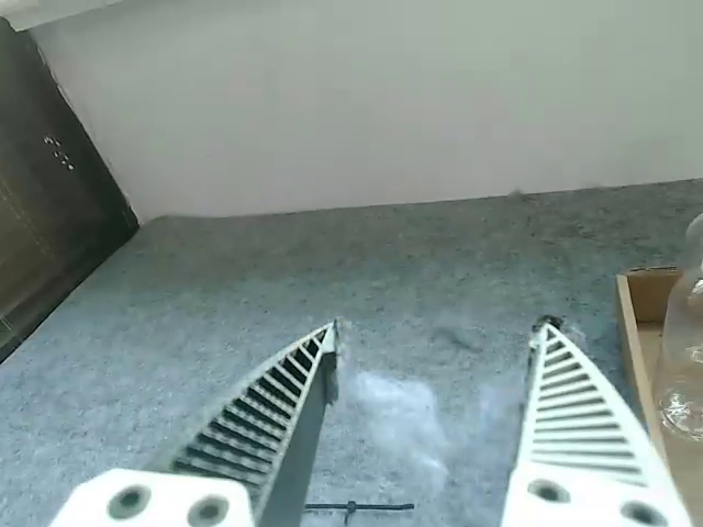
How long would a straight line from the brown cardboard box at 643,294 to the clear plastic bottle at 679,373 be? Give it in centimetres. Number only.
7.3
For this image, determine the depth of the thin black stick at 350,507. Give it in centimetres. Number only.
27.2
